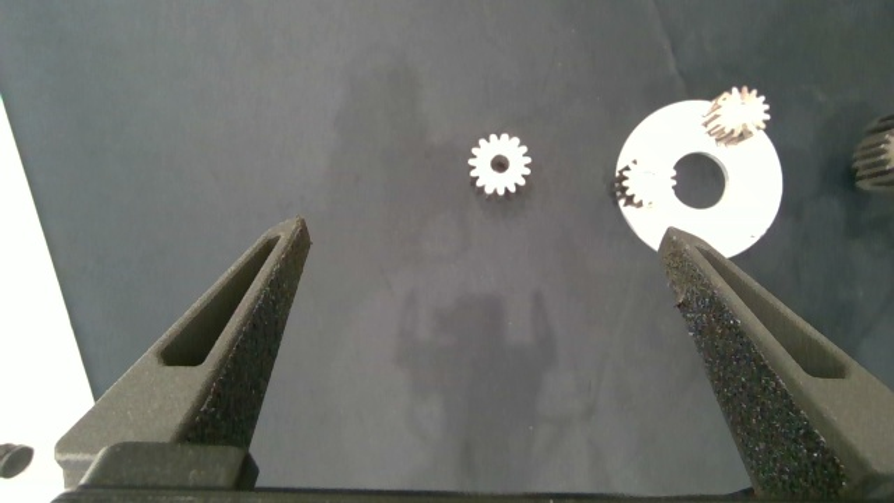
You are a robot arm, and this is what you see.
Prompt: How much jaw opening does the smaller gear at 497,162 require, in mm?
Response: I'd estimate 47 mm.

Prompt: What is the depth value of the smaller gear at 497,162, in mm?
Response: Looks like 393 mm.

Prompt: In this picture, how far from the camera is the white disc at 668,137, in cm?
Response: The white disc at 668,137 sits about 40 cm away.

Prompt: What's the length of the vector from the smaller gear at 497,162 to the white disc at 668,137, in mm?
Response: roughly 152 mm

